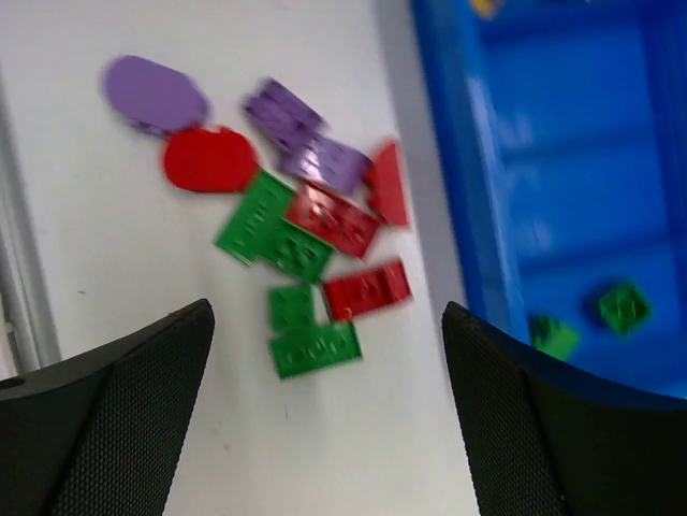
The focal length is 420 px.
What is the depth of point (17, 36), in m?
0.291
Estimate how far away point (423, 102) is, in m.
0.312
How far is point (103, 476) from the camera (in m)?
0.083
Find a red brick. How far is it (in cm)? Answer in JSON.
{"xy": [368, 288], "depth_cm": 30.0}
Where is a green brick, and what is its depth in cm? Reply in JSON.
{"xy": [315, 349], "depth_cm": 31.2}
